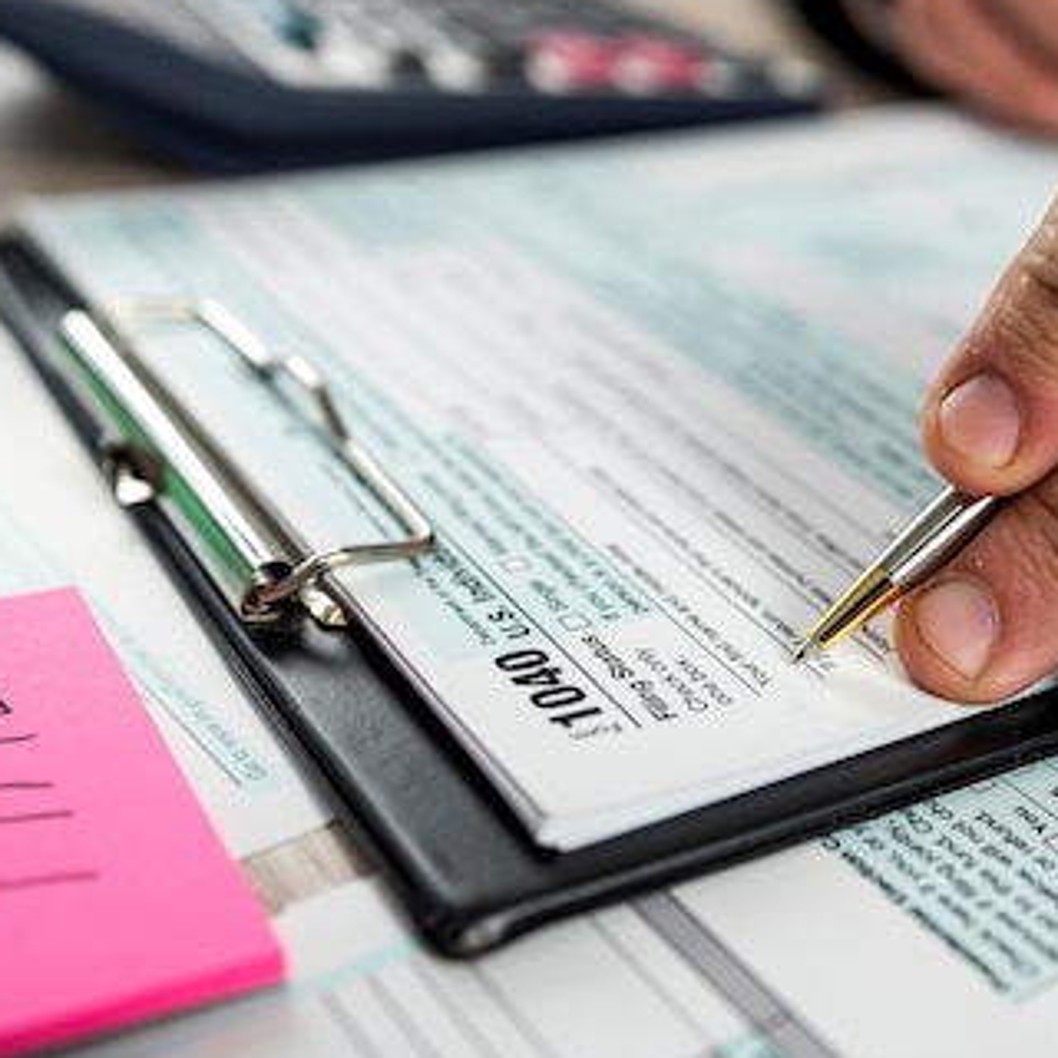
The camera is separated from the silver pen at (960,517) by 31.7 centimeters.
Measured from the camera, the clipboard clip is 34.0 centimeters away.
